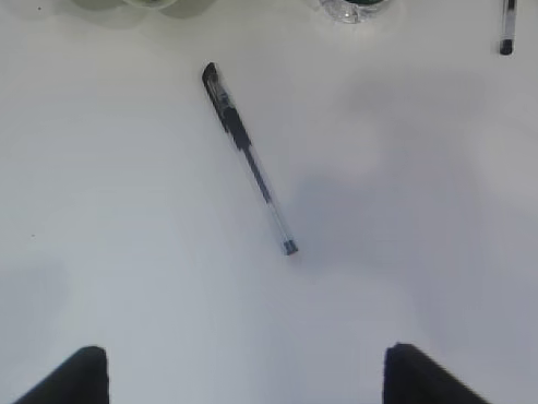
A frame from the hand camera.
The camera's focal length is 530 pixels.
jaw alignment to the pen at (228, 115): Left: 11 millimeters; up: 20 millimeters.
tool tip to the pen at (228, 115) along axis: 289 millimeters.
